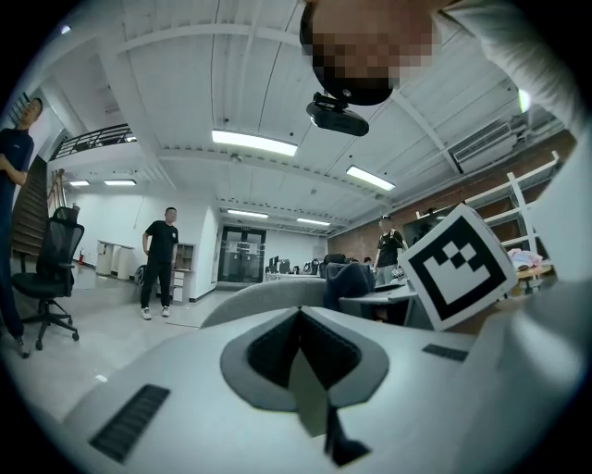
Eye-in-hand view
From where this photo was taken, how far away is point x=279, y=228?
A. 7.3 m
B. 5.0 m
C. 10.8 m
B.
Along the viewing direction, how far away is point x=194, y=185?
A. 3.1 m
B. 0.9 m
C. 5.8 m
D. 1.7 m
A.
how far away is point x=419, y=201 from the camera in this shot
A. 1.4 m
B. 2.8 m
B.
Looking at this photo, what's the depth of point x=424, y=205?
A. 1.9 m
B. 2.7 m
B.
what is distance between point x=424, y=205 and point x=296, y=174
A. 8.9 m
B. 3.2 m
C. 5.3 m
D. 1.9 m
B.
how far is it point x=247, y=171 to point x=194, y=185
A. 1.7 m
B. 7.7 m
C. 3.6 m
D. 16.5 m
A.
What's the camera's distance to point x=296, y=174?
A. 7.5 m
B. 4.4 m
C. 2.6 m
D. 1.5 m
C.
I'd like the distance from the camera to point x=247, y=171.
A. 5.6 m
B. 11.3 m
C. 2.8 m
C.
